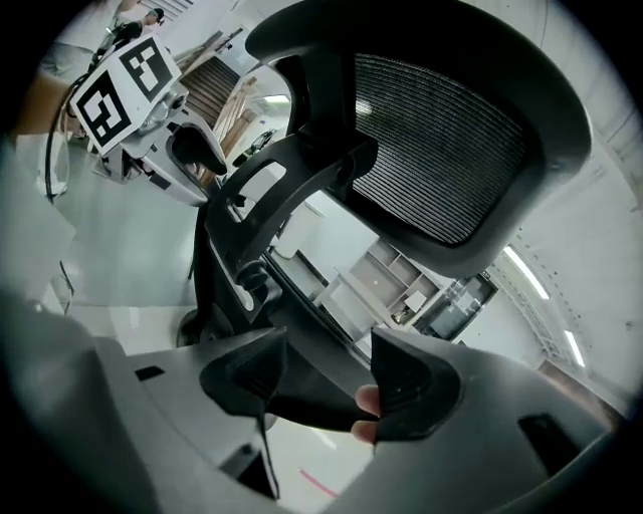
direct distance pixel (314, 259)–pixel (353, 328) (m): 1.03
pixel (462, 284) z-depth (m): 3.20
straight-line distance pixel (369, 307) to pixel (336, 234) (m): 1.06
sensor-to-pixel (314, 259) distance (m): 2.11
pixel (294, 183) depth from viewpoint (m): 0.11
camera-to-pixel (336, 234) distance (m): 2.00
